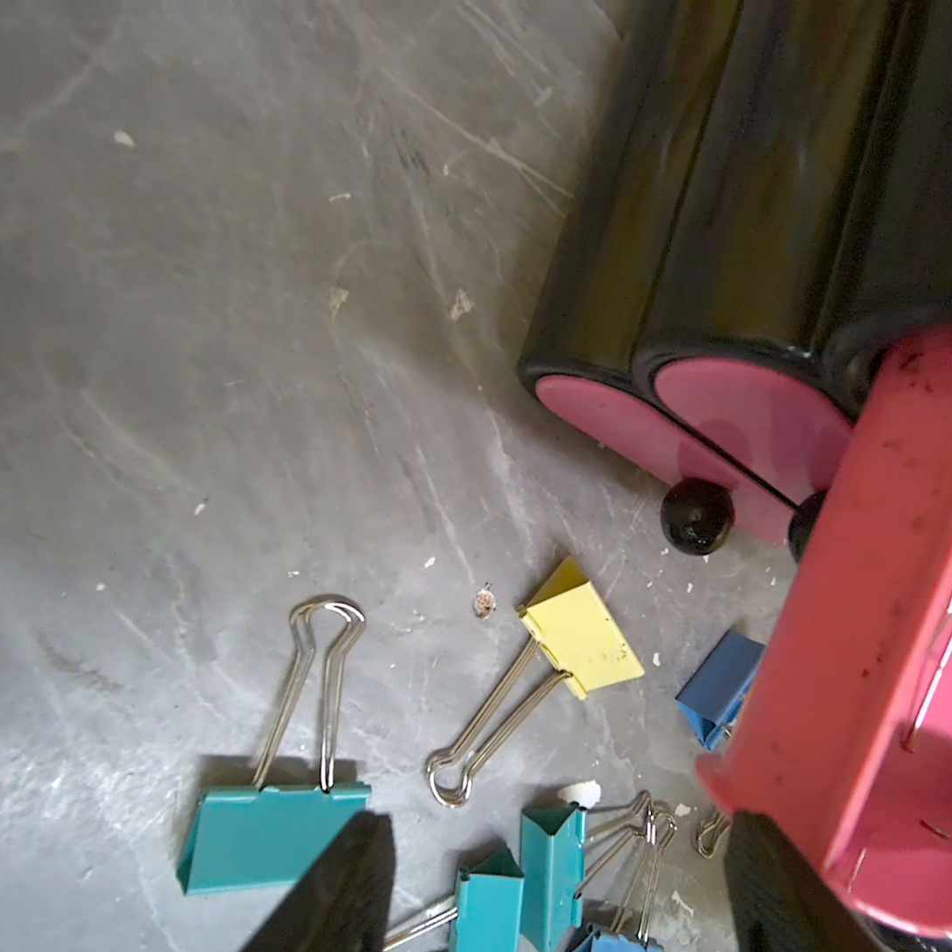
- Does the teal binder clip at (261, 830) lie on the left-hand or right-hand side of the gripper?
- Left
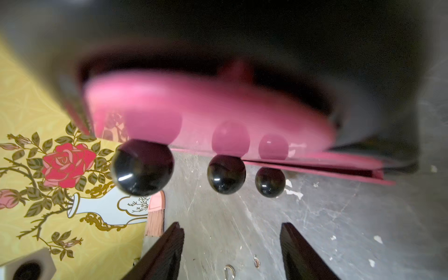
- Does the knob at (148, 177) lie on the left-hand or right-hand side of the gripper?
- Left
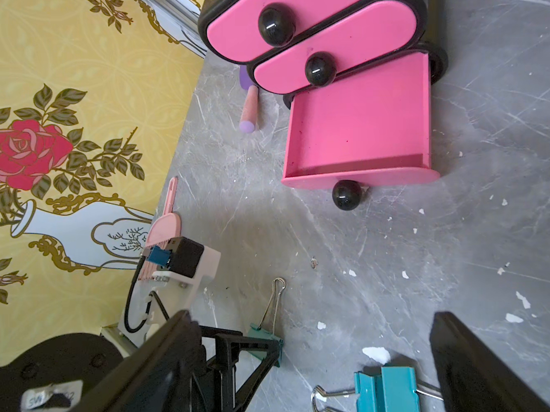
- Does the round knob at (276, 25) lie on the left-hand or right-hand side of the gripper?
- Left
